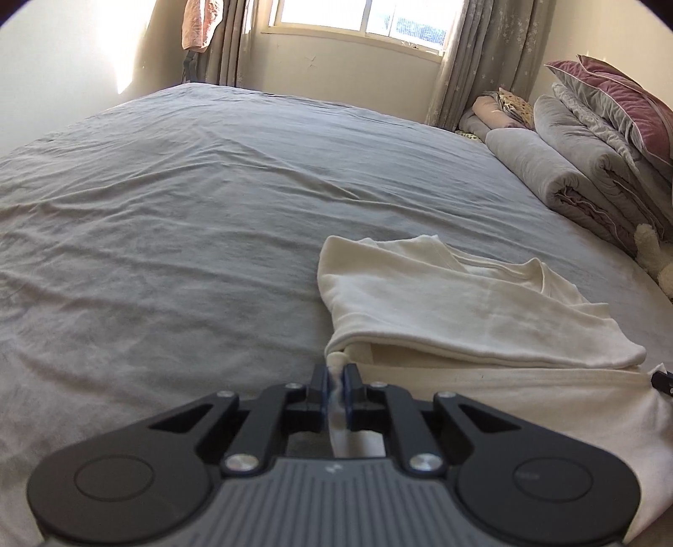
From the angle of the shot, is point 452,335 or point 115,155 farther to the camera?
point 115,155

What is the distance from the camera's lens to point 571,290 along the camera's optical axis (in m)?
0.312

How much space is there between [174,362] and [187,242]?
13.0 cm

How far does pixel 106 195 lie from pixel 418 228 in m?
0.383

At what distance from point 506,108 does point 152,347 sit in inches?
81.10

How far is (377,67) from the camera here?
73.42 inches

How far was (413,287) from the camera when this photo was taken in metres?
0.244

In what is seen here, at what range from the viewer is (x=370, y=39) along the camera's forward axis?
5.674ft

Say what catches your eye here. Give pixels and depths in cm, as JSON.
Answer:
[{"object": "cream shirt", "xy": [454, 303], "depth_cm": 23.7}, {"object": "bed", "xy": [168, 211], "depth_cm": 28.7}]

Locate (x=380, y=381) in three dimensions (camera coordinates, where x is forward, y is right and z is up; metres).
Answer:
(0.165, 0.025, -0.045)

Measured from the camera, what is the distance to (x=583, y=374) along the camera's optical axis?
0.646 ft

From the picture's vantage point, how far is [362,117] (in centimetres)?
97.7

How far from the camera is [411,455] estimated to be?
0.062 metres

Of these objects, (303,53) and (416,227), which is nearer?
(416,227)

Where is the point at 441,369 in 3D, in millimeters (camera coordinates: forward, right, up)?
(175, 63, -42)

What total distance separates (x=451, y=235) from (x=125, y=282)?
1.138ft

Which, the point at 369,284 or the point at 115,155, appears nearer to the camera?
the point at 369,284

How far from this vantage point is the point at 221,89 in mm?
1096
